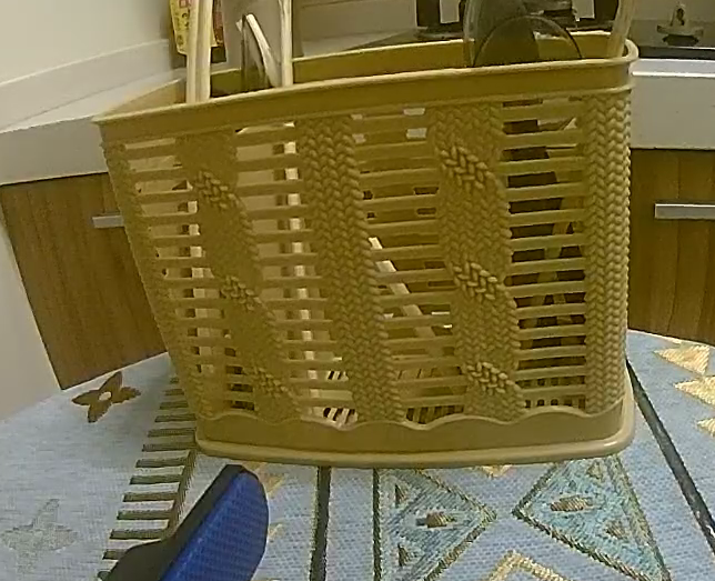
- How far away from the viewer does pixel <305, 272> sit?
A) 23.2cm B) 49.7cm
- A
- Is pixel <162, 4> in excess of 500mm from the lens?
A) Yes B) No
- A
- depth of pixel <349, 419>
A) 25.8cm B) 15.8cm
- A
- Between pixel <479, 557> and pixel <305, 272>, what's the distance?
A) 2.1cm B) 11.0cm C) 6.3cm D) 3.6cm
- B
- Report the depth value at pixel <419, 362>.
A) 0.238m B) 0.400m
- A
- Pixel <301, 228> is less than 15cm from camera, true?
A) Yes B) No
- B
